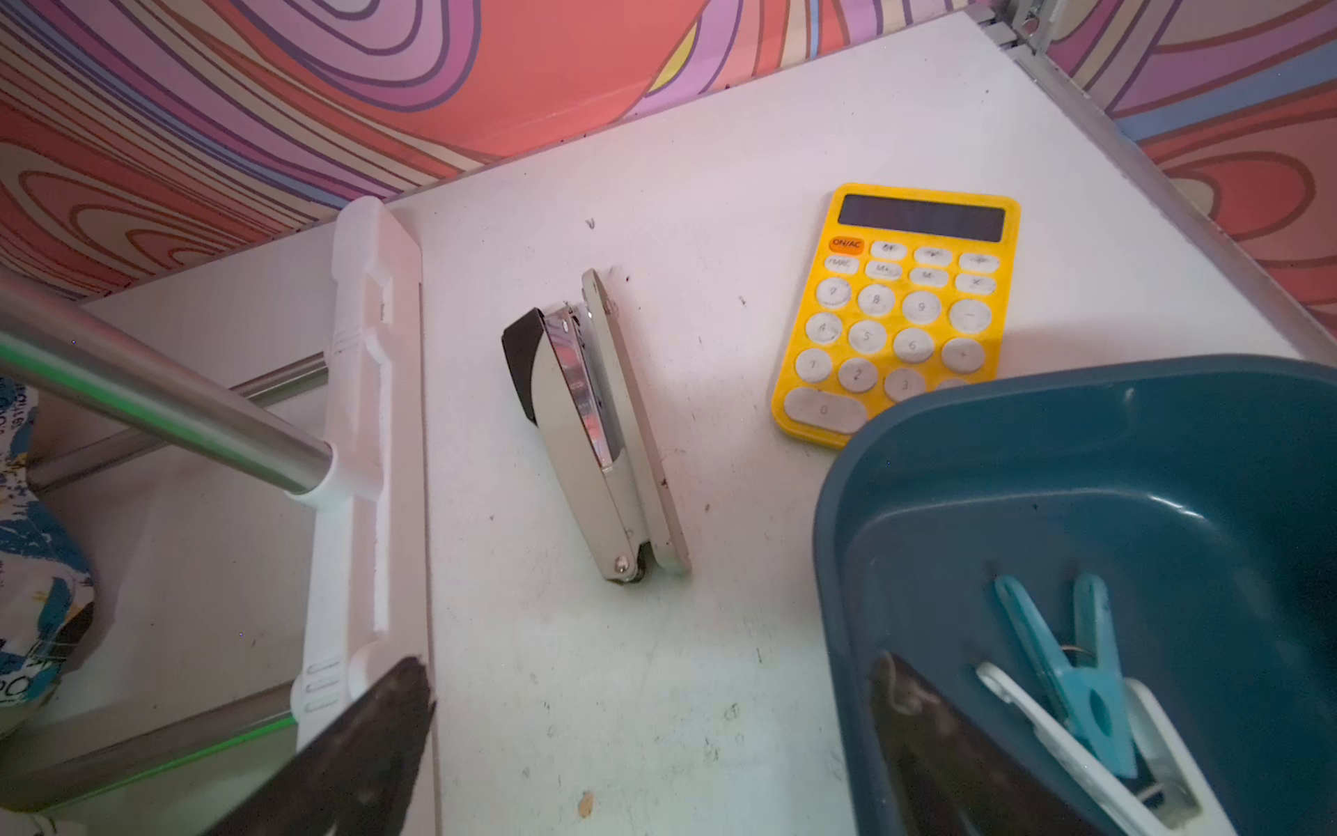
The blue bin at (1149, 474) stays where it is. Does the yellow calculator need to be moved left or right to reach it?
A) left
B) right
B)
Could you check if the stapler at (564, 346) is to the left or right of the yellow calculator in this image?
A) right
B) left
B)
Using the stapler as the origin, is the blue bin at (1149, 474) up or down along the image's vertical axis?
A) up
B) down
B)
Is the stapler more than 2 centimetres wide?
A) No
B) Yes
B)
To get the blue bin at (1149, 474) onto the yellow calculator, is the required image direction down or up?
A) up
B) down
A)
